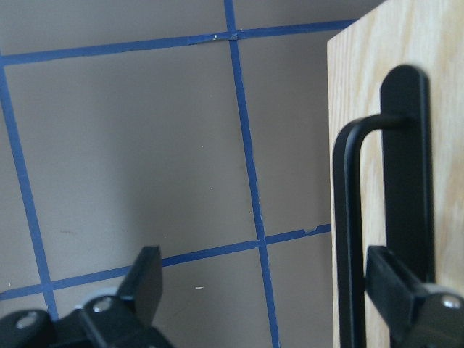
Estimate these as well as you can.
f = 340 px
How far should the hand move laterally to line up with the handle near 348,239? right by 3.5 cm
